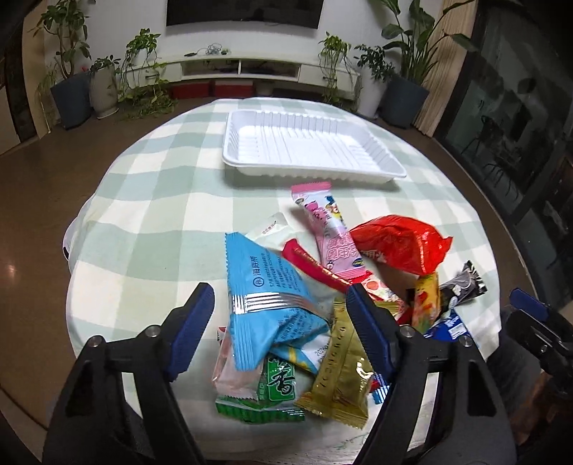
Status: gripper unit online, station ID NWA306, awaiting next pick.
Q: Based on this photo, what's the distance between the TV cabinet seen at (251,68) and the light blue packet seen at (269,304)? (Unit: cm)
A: 210.1 centimetres
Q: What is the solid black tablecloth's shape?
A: The tablecloth isn't black; it's pale and checked.
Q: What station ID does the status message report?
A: The station ID is NWA306.
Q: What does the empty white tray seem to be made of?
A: It seems to be made of plastic.
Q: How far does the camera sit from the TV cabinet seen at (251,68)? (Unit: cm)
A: 158.3 centimetres
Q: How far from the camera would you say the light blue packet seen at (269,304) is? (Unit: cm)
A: 10.8 centimetres
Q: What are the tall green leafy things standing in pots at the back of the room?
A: They are potted plants.
